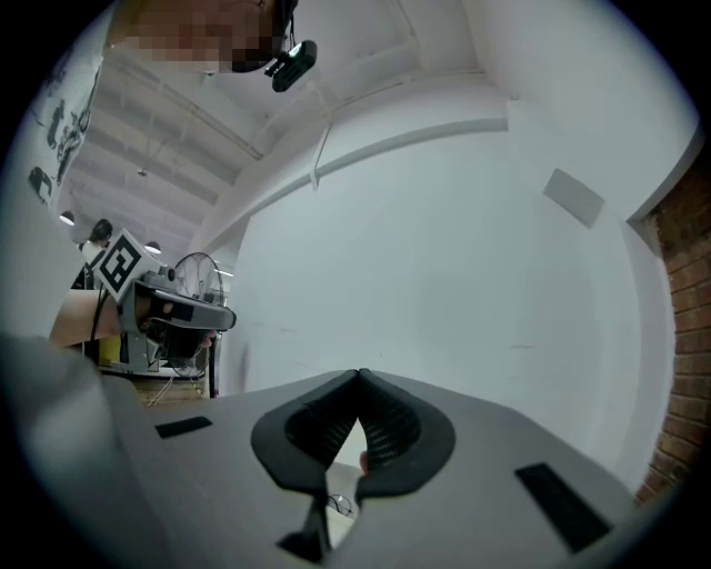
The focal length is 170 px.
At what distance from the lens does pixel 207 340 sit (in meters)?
0.179

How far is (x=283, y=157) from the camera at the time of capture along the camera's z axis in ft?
5.436

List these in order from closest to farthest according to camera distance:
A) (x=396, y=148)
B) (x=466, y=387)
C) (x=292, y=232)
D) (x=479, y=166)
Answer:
(x=466, y=387), (x=479, y=166), (x=396, y=148), (x=292, y=232)

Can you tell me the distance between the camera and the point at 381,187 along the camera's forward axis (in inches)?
32.58

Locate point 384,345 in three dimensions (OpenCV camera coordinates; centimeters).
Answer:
(10.4, 22.8, 61.3)

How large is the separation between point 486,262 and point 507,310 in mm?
179

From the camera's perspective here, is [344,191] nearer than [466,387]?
No

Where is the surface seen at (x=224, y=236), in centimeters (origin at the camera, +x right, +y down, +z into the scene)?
(-213.5, -78.8, 224.9)

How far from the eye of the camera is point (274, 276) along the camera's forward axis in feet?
3.578

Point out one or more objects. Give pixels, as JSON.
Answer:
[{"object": "glasses", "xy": [334, 506]}]

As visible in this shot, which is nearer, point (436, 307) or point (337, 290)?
point (436, 307)

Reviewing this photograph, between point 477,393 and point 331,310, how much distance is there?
66.0 cm

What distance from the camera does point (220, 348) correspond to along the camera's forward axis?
1356mm

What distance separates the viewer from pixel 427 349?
0.536 metres

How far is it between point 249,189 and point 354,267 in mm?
2326

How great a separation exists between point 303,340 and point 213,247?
3.311m

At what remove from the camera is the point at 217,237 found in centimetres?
230.0

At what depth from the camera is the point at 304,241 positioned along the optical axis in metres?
1.014
